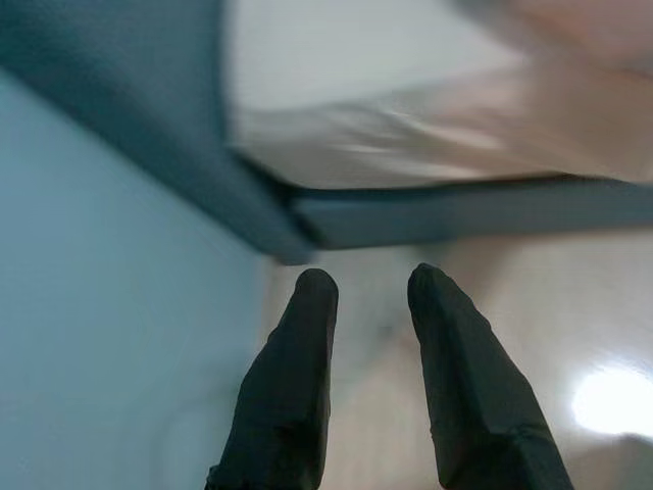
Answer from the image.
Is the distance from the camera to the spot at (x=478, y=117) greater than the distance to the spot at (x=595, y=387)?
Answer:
No.
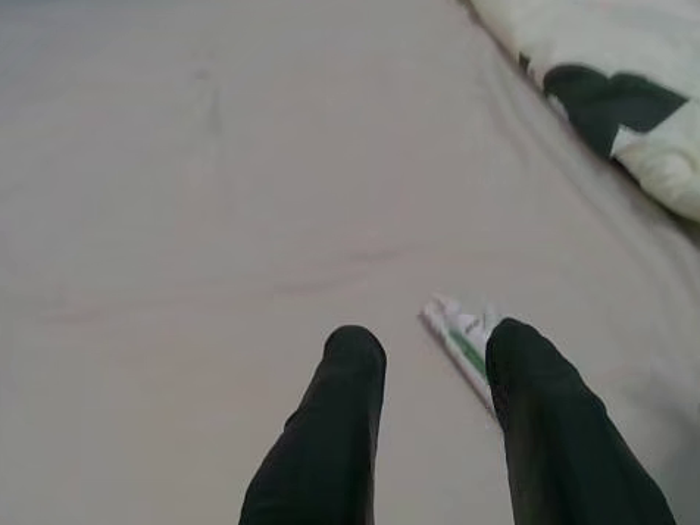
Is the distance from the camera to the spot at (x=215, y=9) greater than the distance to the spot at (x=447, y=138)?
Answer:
Yes.
